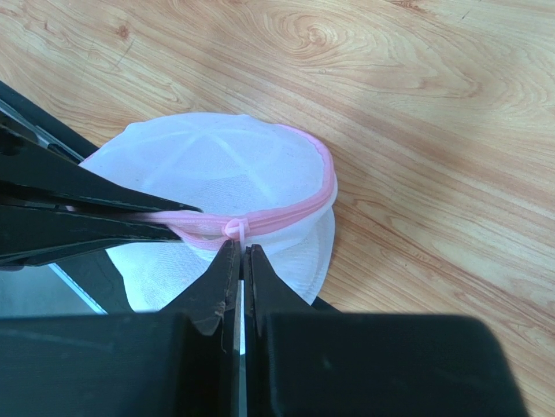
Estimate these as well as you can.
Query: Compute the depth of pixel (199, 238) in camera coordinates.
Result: 6.0 inches
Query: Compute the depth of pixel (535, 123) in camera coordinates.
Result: 8.5 inches
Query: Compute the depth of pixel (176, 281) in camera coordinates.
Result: 7.0 inches
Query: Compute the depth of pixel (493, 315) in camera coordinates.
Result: 9.1 inches
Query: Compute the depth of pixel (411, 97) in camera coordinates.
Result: 9.6 inches
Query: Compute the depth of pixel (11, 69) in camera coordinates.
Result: 17.1 inches
